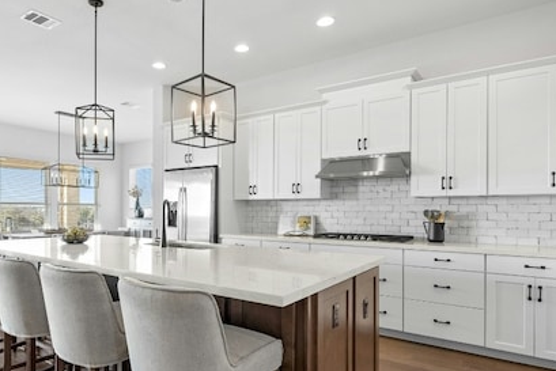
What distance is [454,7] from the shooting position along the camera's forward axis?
151 inches

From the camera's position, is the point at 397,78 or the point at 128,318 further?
the point at 397,78

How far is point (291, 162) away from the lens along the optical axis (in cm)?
474

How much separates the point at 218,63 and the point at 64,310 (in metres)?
3.84

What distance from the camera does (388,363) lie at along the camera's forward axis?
3152 mm

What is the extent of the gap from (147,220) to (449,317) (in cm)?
699

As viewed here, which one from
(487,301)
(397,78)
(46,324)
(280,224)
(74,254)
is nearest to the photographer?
(46,324)

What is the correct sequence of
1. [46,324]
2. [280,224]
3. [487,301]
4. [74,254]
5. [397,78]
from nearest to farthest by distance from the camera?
[46,324], [74,254], [487,301], [397,78], [280,224]

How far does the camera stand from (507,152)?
12.3ft

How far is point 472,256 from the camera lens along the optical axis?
345cm

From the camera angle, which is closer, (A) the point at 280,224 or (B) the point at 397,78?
(B) the point at 397,78

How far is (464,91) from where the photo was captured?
12.8ft

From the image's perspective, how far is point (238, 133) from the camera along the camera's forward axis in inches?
202

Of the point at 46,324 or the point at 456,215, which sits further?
the point at 456,215

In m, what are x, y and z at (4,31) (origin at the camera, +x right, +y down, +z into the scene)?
(-2.71, -1.52, 3.62)

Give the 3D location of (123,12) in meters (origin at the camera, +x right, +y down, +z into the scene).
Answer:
(-1.41, -1.54, 3.47)

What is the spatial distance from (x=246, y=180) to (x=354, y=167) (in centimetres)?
145

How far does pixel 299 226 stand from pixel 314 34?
2.11 m

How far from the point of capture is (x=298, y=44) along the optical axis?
4.38 meters

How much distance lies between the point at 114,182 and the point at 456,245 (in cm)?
830

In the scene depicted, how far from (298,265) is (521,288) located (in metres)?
2.14

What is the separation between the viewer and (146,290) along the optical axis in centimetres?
127

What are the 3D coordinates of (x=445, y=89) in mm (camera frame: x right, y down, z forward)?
(1485, -860, 3971)
